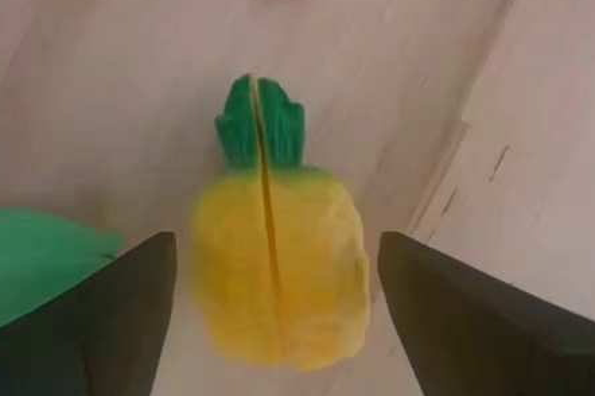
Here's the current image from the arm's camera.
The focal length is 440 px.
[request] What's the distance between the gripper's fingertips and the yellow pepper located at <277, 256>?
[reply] approx. 7 mm
